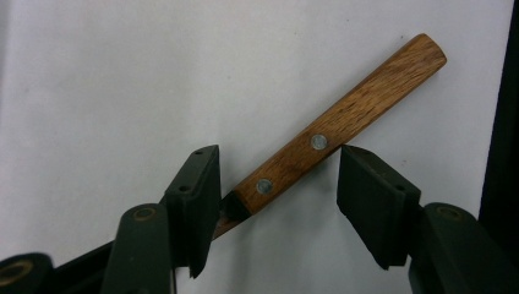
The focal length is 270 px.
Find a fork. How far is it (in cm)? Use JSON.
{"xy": [331, 131], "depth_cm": 10.1}
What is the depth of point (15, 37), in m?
0.114
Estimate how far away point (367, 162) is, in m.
0.080
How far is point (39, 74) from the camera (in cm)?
11.4
